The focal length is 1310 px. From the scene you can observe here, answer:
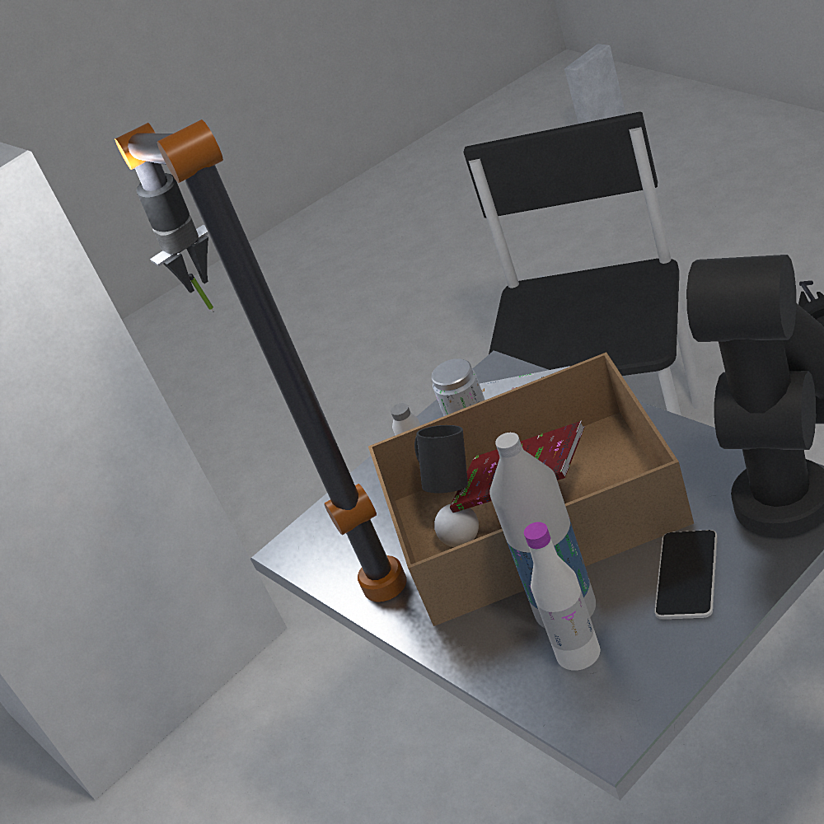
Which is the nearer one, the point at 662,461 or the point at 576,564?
the point at 576,564

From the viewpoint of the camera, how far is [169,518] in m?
2.902

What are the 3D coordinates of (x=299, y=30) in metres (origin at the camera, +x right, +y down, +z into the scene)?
(-0.408, -1.383, 4.736)

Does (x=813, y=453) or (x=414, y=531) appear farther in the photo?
(x=813, y=453)

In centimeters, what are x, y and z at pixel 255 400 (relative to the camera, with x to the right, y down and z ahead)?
(-49.1, -3.7, 408.4)

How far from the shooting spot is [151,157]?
1.743 meters

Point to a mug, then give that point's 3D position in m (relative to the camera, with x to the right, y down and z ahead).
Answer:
(442, 458), at (0.044, 0.068, 1.916)

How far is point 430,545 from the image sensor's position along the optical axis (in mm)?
1993

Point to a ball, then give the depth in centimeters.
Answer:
(456, 526), 192.8 centimeters

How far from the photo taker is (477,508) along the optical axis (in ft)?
6.647

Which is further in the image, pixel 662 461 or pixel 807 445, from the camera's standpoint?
pixel 662 461

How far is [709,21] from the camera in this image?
15.087ft

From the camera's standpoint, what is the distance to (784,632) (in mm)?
2759

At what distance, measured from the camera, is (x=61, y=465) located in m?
2.683

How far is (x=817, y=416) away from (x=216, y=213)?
2.976 feet

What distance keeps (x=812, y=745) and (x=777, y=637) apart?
11.12 inches

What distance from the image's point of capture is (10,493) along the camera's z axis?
2.623 meters

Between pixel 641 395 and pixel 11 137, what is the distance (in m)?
2.271

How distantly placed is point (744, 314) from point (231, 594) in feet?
5.930
